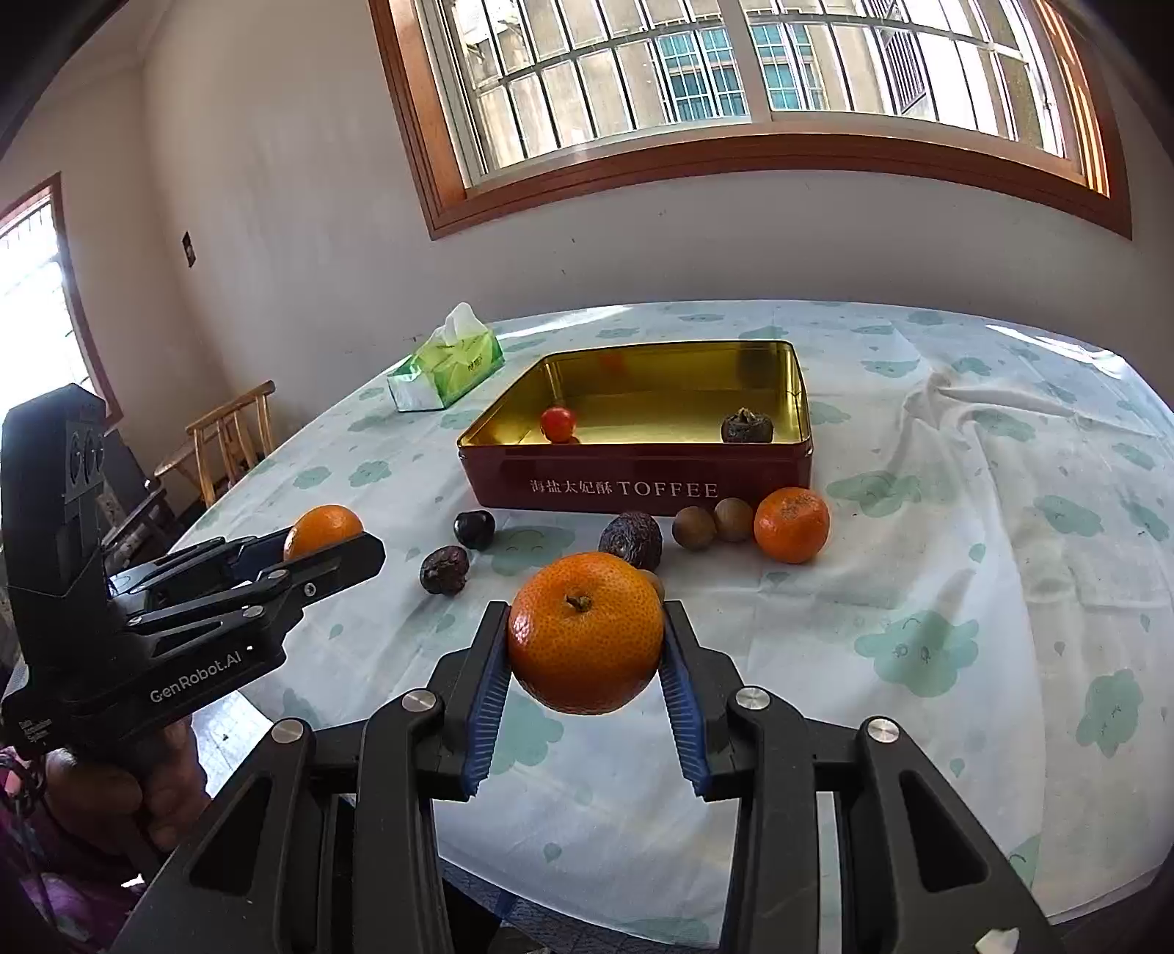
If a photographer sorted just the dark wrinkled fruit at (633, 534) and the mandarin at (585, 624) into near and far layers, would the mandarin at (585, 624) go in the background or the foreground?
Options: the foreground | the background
the foreground
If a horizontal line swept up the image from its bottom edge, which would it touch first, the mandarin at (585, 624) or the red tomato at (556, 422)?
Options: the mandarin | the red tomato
the mandarin
